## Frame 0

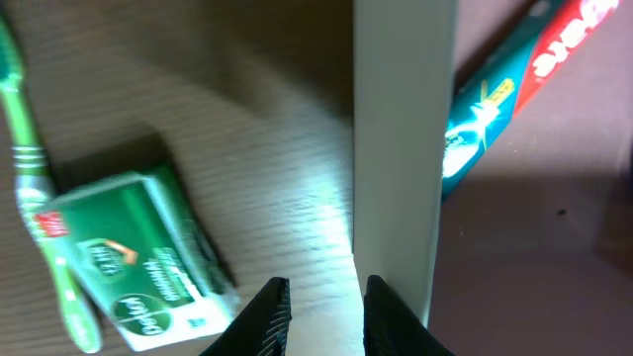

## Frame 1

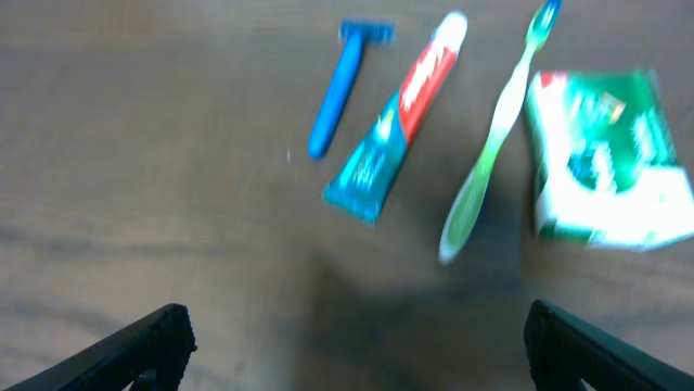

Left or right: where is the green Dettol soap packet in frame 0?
left
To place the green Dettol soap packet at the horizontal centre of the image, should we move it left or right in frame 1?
left
